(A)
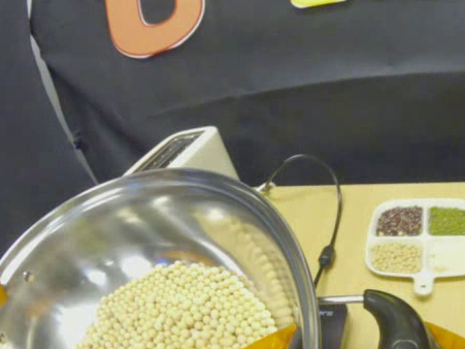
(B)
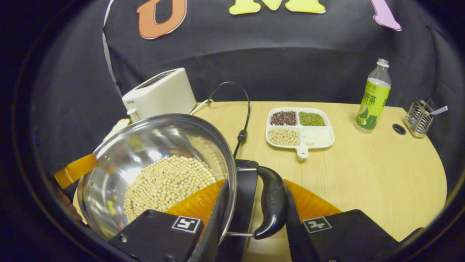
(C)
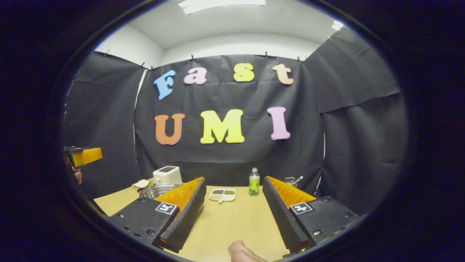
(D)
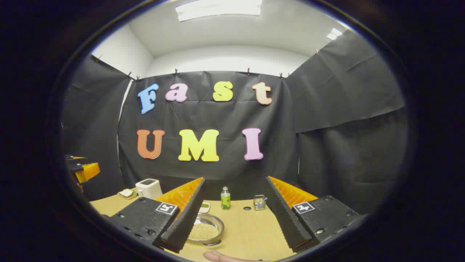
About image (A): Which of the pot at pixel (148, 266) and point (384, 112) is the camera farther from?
point (384, 112)
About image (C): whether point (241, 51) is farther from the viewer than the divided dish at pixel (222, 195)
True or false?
true
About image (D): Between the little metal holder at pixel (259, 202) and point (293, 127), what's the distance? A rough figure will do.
81 cm
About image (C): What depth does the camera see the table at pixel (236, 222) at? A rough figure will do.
36 cm
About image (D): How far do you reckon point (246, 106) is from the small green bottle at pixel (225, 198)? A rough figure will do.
86 cm
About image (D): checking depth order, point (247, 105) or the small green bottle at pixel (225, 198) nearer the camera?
the small green bottle at pixel (225, 198)
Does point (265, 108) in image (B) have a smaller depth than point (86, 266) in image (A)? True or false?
false
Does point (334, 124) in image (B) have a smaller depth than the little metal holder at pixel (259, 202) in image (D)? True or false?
true
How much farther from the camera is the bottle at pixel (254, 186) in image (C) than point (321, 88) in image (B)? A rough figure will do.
11 cm
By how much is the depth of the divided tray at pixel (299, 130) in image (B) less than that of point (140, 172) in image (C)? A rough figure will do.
48 cm
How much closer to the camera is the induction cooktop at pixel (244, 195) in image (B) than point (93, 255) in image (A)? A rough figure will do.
10 cm
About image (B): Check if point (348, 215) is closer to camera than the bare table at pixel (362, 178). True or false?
true
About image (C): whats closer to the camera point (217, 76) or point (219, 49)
point (217, 76)
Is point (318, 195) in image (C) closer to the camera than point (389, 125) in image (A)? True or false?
false
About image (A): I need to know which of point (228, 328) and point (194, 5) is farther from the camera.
point (194, 5)
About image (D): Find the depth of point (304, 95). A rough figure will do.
88 cm
